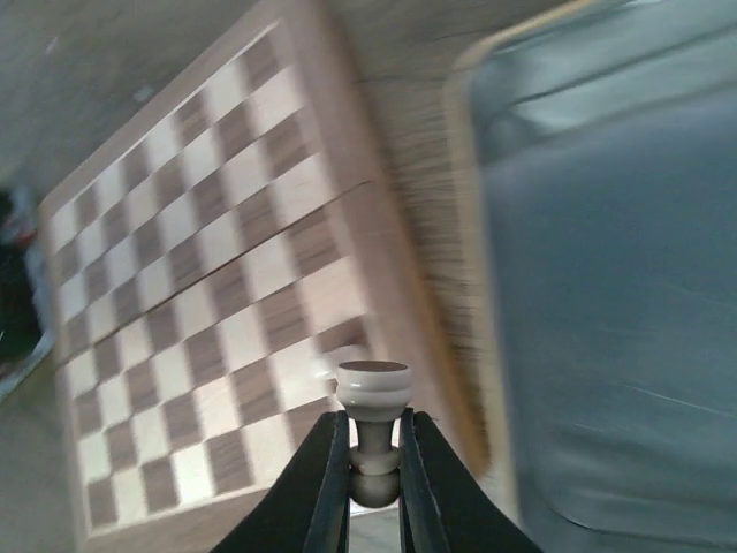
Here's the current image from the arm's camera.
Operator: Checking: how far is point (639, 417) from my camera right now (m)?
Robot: 0.170
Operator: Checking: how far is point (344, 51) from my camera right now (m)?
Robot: 0.261
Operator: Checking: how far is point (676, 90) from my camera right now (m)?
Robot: 0.174
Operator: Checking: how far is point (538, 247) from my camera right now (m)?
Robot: 0.195
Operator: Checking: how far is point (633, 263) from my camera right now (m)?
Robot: 0.176
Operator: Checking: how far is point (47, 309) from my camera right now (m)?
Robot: 0.383
